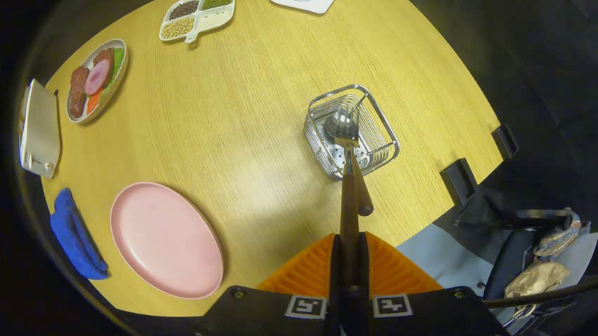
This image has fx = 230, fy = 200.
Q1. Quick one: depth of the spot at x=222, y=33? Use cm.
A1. 34.3 centimeters.

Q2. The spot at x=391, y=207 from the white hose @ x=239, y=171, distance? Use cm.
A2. White hose not visible.

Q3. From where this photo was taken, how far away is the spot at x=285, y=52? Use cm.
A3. 34.5 centimeters.

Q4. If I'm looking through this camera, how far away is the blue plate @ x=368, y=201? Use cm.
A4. Blue plate not found.

